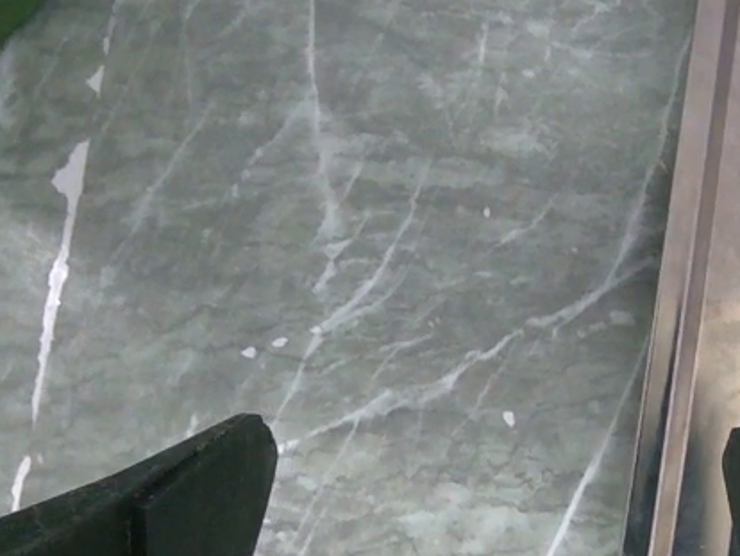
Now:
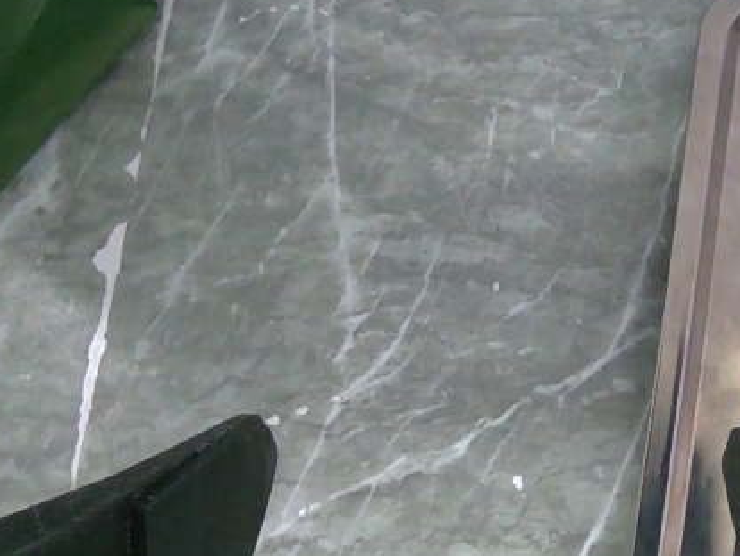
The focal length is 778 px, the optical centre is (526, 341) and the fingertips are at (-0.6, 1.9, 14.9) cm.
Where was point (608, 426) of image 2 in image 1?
[605, 360]
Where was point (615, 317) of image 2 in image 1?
[613, 246]
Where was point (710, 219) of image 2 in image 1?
[714, 146]
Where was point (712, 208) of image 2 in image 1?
[716, 135]
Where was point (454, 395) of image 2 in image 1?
[442, 327]
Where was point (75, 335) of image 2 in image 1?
[35, 260]
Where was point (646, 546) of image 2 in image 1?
[644, 485]
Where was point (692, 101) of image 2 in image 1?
[696, 19]
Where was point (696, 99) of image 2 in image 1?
[700, 17]
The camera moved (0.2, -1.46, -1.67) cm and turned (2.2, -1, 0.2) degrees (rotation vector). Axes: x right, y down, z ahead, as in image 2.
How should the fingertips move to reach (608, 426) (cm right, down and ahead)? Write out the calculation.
Match in image 1: (605, 360)
Lens distortion: small
Without the rotation = (605, 360) rotated by (-2.2, 1, -0.2) degrees = (619, 390)
Shift in y = 390 - 426 = -36 px
Pixels from centre = 390 - 341 = 49 px
Depth = (focal length * move down - pixels from centre * move ahead) / shift = (778 * (-1.46) - 49 * (-1.67)) / (-36) = (-1135.88 - (-81.83)) / (-36) = -1054.05 / (-36) = 29.3 cm
Right of the camera = (x - centre x) * depth / focal length = (608 - 526) * 29.3 / 778 = 3.1 cm
Down from the camera = (y - centre y) * depth / focal length = (426 - 341) * 29.3 / 778 = 3.2 cm
Offset = (right, down, depth) - fingertips = (3.1, 3.2, 29.3) - (-0.6, 1.9, 14.9) = (3.7, 1.3, 14.4) cm
Between the fingers? no
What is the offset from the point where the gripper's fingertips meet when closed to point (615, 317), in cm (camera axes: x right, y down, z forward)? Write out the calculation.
Match in image 1: (613, 246)
Lens distortion: small
Without the rotation = (613, 246) rotated by (-2.2, 1, -0.2) degrees = (626, 276)
Shift in y = 276 - 317 = -41 px
Pixels from centre = 276 - 341 = -65 px
Depth = (focal length * move down - pixels from centre * move ahead) / shift = (778 * (-1.46) - (-65) * (-1.67)) / (-41) = (-1135.88 - 108.55) / (-41) = -1244.43 / (-41) = 30.4 cm
Right of the camera = (x - centre x) * depth / focal length = (615 - 526) * 30.4 / 778 = 3.5 cm
Down from the camera = (y - centre y) * depth / focal length = (317 - 341) * 30.4 / 778 = -0.9 cm
Offset = (right, down, depth) - fingertips = (3.5, -0.9, 30.4) - (-0.6, 1.9, 14.9) = (4.1, -2.8, 15.5) cm
Between the fingers? no
